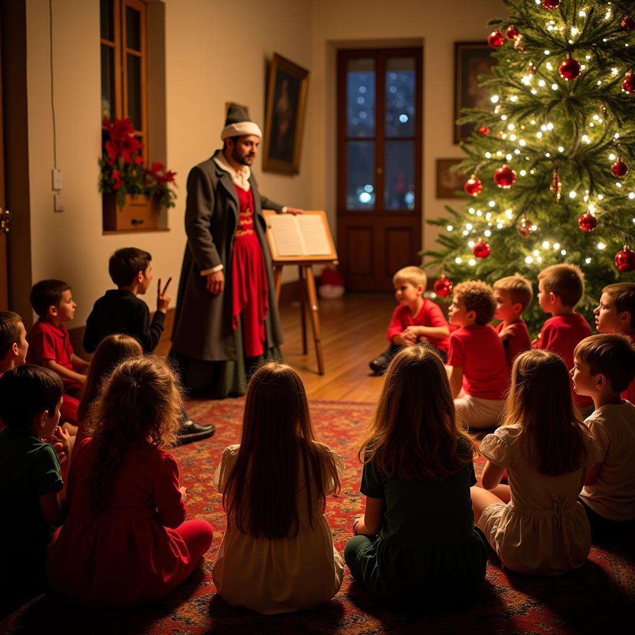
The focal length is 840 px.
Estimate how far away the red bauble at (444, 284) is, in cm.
492.2
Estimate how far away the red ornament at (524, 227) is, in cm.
457.0
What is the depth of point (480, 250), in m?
4.656
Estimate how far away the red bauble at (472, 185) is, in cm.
468.0
